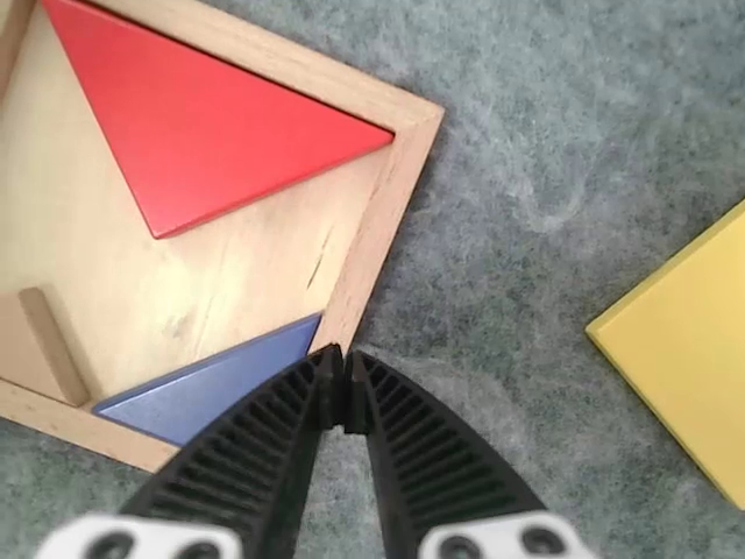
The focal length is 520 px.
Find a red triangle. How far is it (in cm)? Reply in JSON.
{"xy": [205, 136], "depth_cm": 14.0}
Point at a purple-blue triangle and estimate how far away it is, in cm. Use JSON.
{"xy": [177, 404], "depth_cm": 15.0}
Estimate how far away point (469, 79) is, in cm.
14.8
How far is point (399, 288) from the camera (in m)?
0.15
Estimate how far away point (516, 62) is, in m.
0.15
